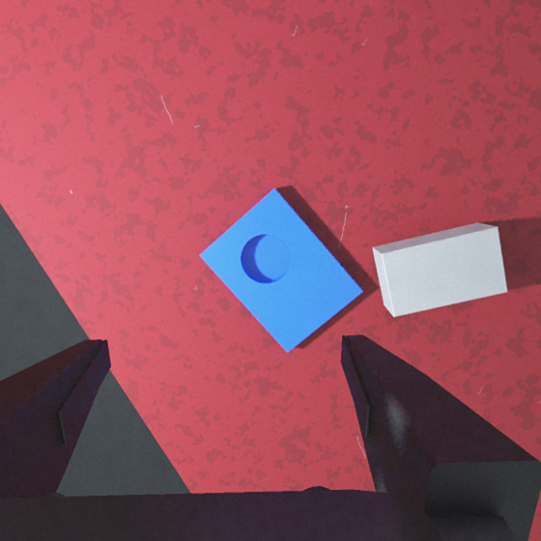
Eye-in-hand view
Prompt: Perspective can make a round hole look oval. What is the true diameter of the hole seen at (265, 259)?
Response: 40 mm

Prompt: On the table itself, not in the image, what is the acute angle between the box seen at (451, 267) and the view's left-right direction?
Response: 14°

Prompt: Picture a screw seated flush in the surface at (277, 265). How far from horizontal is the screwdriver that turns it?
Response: 90°

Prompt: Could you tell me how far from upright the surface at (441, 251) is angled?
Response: 90°

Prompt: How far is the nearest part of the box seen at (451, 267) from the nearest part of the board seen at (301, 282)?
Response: 15 mm

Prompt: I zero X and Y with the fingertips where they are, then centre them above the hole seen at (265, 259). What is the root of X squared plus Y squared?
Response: 11 mm

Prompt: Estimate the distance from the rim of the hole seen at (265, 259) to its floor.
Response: 11 mm

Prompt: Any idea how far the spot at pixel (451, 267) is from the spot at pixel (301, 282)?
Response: 111 mm

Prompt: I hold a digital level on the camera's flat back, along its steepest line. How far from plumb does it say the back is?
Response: 79°

